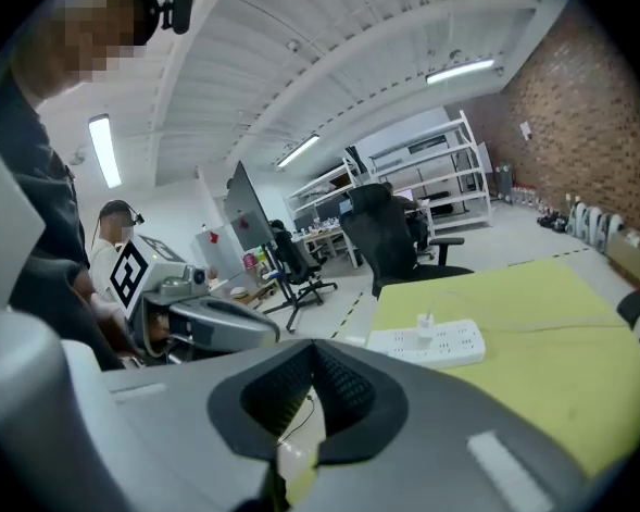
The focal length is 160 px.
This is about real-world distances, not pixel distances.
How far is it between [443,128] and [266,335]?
3.64 m

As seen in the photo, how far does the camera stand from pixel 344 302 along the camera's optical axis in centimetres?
190.5

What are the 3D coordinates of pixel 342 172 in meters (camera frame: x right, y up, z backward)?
(0.512, 1.861, -3.407)

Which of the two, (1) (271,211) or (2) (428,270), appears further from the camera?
(1) (271,211)

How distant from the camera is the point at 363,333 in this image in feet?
4.38

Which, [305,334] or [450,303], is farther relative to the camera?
[305,334]

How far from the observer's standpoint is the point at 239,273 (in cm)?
247.7

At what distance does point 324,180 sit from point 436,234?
109.85 inches

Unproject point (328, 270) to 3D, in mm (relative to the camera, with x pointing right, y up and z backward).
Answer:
(170, -276, -3187)

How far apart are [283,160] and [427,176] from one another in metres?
3.50

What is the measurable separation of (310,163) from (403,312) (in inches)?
178.27

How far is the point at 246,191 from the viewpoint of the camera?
1.27 m

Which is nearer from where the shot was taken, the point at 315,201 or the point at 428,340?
the point at 428,340

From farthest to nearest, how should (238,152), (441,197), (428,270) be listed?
(441,197), (238,152), (428,270)

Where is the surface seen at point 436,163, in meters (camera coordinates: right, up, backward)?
(2.810, 2.230, -3.194)

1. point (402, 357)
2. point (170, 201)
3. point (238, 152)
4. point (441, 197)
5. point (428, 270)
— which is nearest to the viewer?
point (402, 357)

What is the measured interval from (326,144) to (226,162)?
7.654ft

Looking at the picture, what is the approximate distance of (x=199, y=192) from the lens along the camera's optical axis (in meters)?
2.58

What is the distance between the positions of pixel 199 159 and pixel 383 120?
3.67 m

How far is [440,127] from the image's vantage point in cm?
196.2

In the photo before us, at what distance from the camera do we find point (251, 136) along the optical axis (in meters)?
2.26

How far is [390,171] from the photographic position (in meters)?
2.75

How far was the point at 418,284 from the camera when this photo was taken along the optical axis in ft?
1.62
